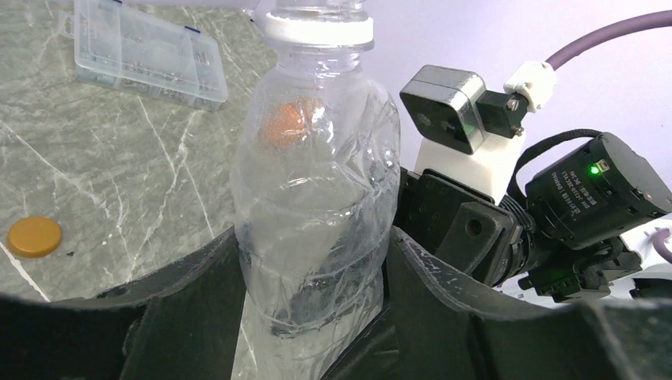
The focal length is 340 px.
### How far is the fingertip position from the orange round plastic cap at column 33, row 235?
13.3 inches

